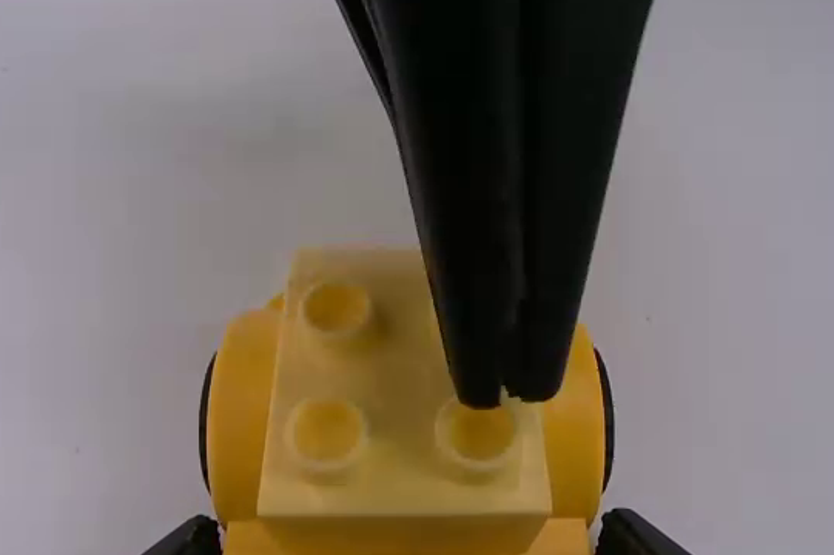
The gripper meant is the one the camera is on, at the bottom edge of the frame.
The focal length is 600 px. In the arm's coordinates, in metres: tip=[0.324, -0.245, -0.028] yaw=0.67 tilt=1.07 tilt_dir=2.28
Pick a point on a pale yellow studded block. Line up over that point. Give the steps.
Pale yellow studded block: pixel (381, 494)
Spot straight below the gripper: (412, 547)
Error right in the image ≈ -0.002 m
Error up in the image ≈ -0.004 m
Image right, in the arm's axes = (cos(yaw), sin(yaw)) = (cos(0.67), sin(0.67)) = (0.784, 0.621)
Image up, in the arm's axes = (-sin(yaw), cos(yaw)) = (-0.621, 0.784)
Move = error right × image right + error up × image up = -0.002 × (0.784, 0.621) + (-0.004) × (-0.621, 0.784) = (0.001, -0.004) m
Target = tip + move = (0.324, -0.245) + (0.001, -0.004) = (0.325, -0.249) m
Distance to move = √(0.001² + (-0.004)²) = 0.004 m
Lined up before moving (within 0.02 m)? 0.004 < 0.02, so yes
